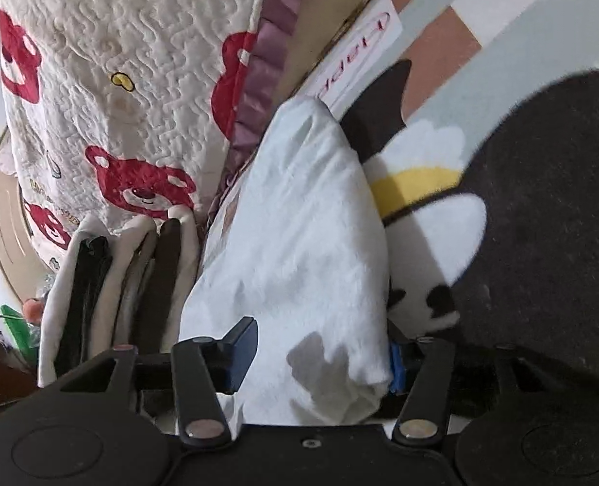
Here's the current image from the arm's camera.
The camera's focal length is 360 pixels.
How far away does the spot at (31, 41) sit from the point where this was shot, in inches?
16.0 in
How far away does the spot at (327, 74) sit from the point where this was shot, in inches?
14.0 in
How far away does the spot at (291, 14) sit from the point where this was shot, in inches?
14.0 in
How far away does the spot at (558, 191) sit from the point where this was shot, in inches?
4.2 in
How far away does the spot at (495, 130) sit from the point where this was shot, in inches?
5.7 in
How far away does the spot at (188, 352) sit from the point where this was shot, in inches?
3.5 in
